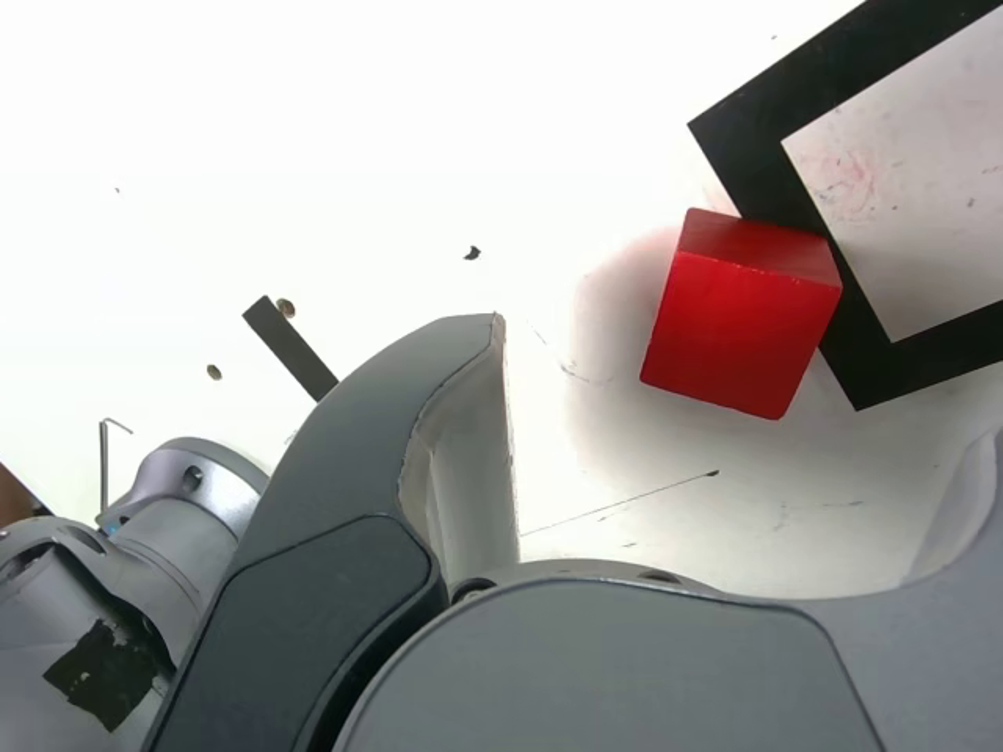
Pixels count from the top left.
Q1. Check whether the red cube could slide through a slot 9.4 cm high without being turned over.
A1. Yes.

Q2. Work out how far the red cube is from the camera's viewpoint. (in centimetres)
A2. 15.0

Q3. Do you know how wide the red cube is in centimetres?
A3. 3.9

